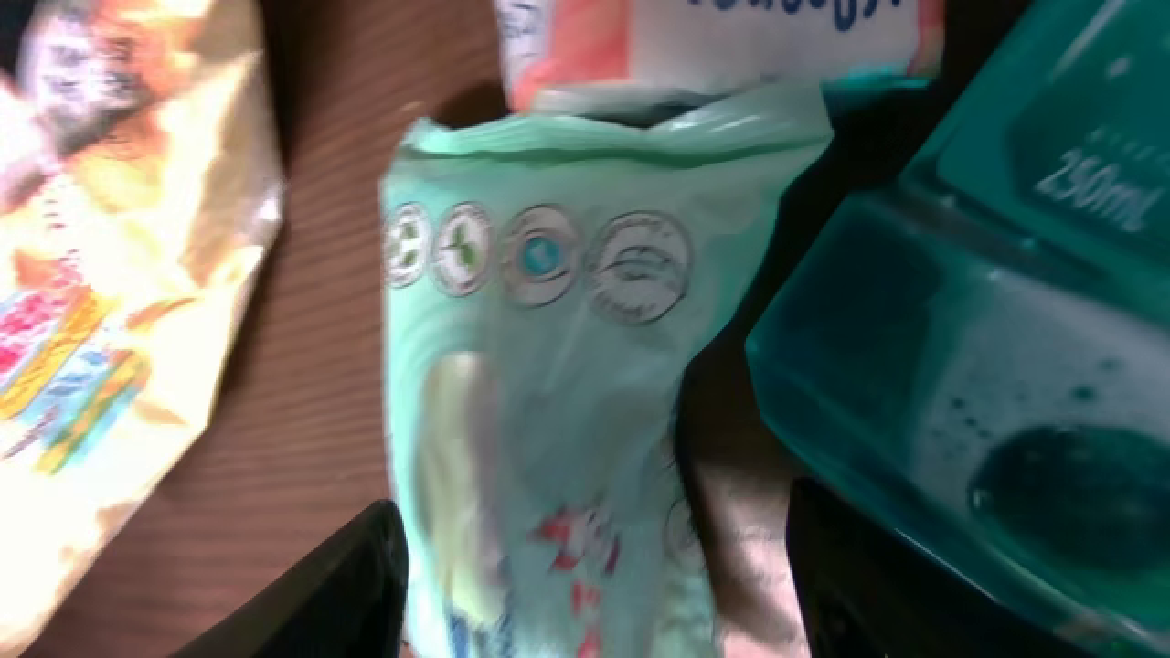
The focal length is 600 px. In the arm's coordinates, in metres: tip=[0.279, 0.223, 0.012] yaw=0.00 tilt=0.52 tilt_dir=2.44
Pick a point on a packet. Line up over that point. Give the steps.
Packet: at (607, 57)
Where the gripper would land: (578, 543)
Gap right in the image ≈ 0.010 m
Gap up in the image ≈ 0.069 m
Image right, in the arm's axes = (cos(yaw), sin(yaw)) = (cos(0.00), sin(0.00)) = (1.000, 0.000)
Image up, in the arm's axes = (-sin(yaw), cos(yaw)) = (0.000, 1.000)
Move = gap right · image right + gap up · image up = 0.010 · (1.000, 0.000) + 0.069 · (0.000, 1.000) = (0.010, 0.069) m
New position = tip + move = (0.279, 0.223) + (0.010, 0.069) = (0.289, 0.292) m
Length of the move = √(0.010² + 0.069²) = 0.070 m
Lined up before moving (within 0.02 m)? 0.070 ≥ 0.02, so no
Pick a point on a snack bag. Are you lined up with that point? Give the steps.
Snack bag: at (578, 227)
Where the gripper would land: (578, 543)
Gap right in the image ≈ 0.005 m
Gap up in the image ≈ 0.049 m
Image right, in the arm's axes = (cos(yaw), sin(yaw)) = (cos(0.00), sin(0.00)) = (1.000, 0.000)
Image up, in the arm's axes = (-sin(yaw), cos(yaw)) = (0.000, 1.000)
Move = gap right · image right + gap up · image up = 0.005 · (1.000, 0.000) + 0.049 · (0.000, 1.000) = (0.005, 0.049) m
New position = tip + move = (0.279, 0.223) + (0.005, 0.049) = (0.284, 0.272) m
Length of the move = √(0.005² + 0.049²) = 0.049 m
Lined up (within 0.02 m)? 0.049 ≥ 0.02, so no
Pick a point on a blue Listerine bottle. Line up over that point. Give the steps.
Blue Listerine bottle: at (960, 340)
Where the gripper would land: (578, 543)
Gap right in the image ≈ 0.052 m
Gap up in the image ≈ 0.034 m
Image right, in the arm's axes = (cos(yaw), sin(yaw)) = (cos(0.00), sin(0.00)) = (1.000, 0.000)
Image up, in the arm's axes = (-sin(yaw), cos(yaw)) = (0.000, 1.000)
Move = gap right · image right + gap up · image up = 0.052 · (1.000, 0.000) + 0.034 · (0.000, 1.000) = (0.052, 0.034) m
New position = tip + move = (0.279, 0.223) + (0.052, 0.034) = (0.331, 0.257) m
Length of the move = √(0.052² + 0.034²) = 0.062 m
Lined up before moving (within 0.02 m)? 0.062 ≥ 0.02, so no
